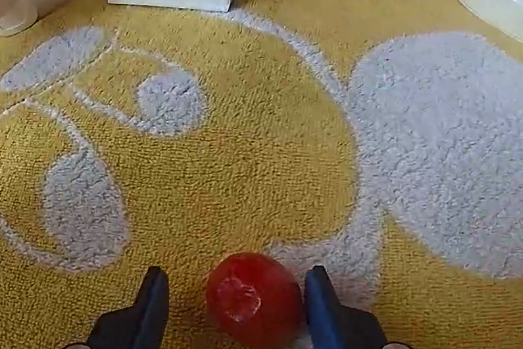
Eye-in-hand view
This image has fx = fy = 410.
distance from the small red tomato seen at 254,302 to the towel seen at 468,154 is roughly 117 millimetres
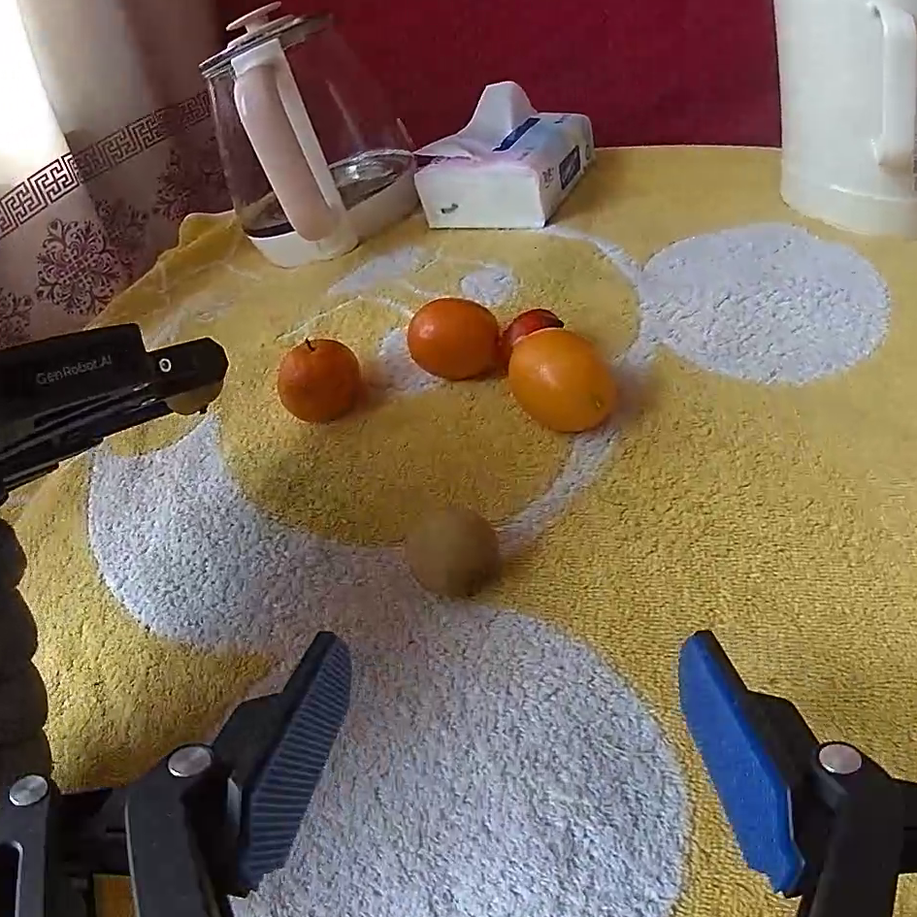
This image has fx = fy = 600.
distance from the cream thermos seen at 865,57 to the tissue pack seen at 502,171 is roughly 240 millimetres
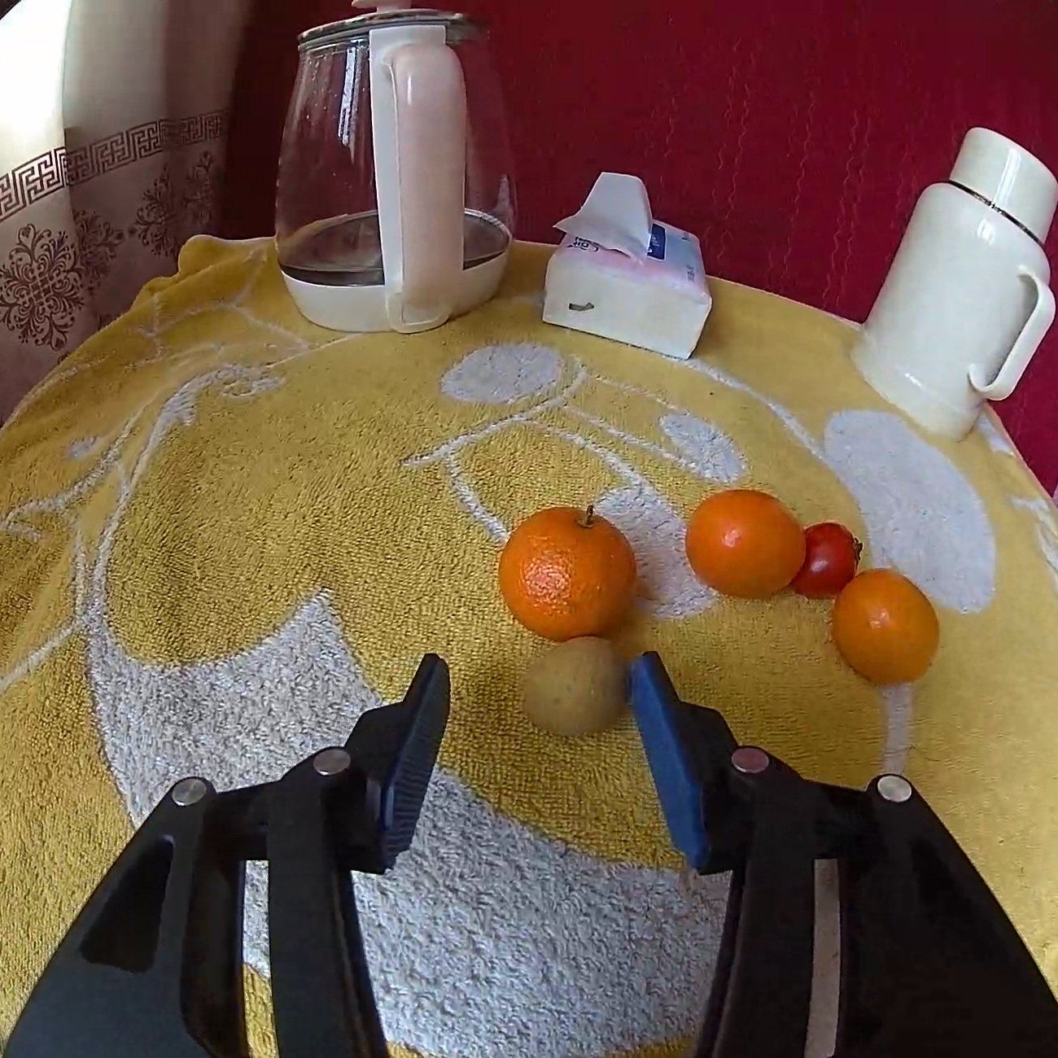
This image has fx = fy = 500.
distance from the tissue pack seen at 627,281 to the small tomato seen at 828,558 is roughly 179 millimetres
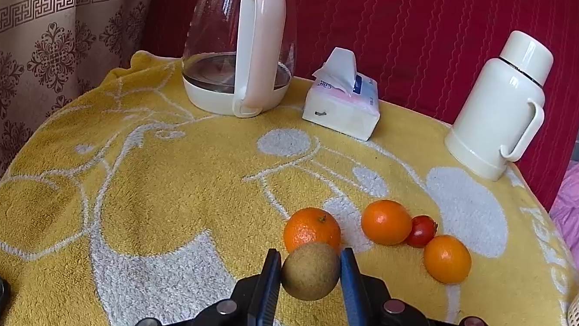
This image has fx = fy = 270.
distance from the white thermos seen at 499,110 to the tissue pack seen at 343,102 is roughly 241 millimetres
